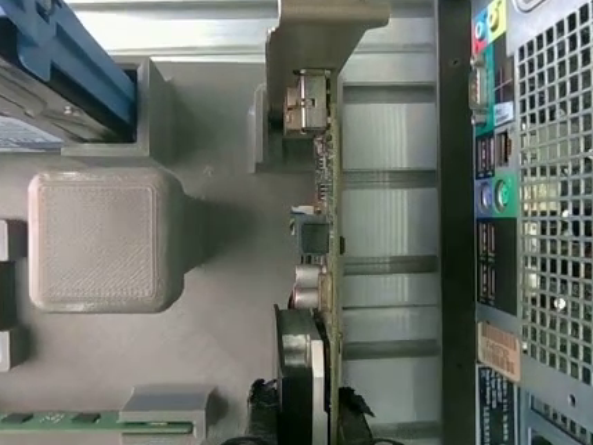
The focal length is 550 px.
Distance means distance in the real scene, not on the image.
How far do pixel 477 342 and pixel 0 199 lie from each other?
21.9cm

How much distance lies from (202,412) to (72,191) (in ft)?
0.474

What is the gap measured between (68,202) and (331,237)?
67 mm

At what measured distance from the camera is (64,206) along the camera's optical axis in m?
0.104

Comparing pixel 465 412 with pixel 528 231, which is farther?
pixel 465 412

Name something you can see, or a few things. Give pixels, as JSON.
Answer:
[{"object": "gpu", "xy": [313, 249]}]

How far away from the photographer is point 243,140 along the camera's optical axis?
24.7cm

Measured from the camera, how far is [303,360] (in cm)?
13.5

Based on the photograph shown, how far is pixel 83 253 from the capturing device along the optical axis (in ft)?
0.339

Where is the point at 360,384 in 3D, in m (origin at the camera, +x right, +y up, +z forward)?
(0.030, -0.077, 0.255)

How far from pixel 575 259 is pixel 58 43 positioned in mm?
157

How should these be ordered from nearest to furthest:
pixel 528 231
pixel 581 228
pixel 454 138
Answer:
pixel 581 228, pixel 528 231, pixel 454 138

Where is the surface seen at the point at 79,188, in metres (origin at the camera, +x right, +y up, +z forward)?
(-0.042, 0.006, 0.104)

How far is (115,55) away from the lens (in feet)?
0.775

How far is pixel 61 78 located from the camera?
0.138m

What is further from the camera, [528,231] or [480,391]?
[480,391]

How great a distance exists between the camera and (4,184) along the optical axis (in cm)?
23.7

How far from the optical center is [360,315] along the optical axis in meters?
0.255
